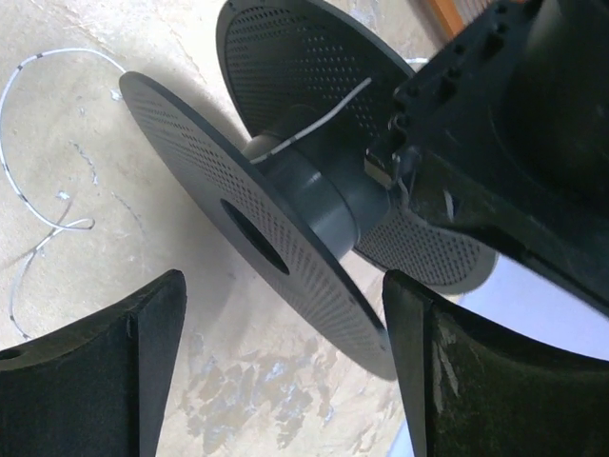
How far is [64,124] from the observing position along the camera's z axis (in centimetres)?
24.4

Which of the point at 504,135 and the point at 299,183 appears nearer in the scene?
the point at 504,135

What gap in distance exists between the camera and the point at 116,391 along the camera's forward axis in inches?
3.42

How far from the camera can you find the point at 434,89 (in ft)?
0.367

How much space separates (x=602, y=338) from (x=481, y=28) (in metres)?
0.490

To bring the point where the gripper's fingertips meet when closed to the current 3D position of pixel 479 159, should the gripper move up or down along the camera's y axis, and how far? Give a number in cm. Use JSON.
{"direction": "up", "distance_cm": 3.4}

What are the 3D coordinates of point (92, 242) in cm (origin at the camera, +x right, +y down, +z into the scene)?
(-13.9, 0.9, 26.5)

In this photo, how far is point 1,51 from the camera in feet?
0.720

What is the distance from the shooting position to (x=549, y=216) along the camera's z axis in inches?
3.48

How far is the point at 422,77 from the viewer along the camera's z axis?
0.373 feet

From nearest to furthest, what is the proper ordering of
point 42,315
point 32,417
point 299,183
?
point 32,417 < point 299,183 < point 42,315

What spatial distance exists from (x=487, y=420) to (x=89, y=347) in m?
0.075

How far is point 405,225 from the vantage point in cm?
21.5

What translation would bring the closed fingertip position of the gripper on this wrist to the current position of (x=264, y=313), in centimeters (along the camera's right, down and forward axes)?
(-2.8, 5.7, 21.1)

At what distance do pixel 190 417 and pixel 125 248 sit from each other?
6.07 inches

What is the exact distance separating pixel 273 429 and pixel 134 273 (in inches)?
8.37

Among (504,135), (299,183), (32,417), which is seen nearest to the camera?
(32,417)

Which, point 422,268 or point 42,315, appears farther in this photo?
point 42,315

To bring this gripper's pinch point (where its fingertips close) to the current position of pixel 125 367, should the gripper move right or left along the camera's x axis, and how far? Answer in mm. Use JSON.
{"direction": "left", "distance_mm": 33}

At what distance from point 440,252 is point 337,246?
5.1 cm

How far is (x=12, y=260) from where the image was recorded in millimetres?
239

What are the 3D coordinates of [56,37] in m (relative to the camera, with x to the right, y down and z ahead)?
(-0.144, -0.111, 0.234)

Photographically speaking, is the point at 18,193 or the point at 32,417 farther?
the point at 18,193

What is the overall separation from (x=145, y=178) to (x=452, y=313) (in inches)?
9.29

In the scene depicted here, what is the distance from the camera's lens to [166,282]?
12.5cm

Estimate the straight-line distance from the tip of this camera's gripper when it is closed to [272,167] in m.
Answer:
0.069

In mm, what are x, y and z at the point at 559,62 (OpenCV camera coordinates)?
(45, -29, 74)
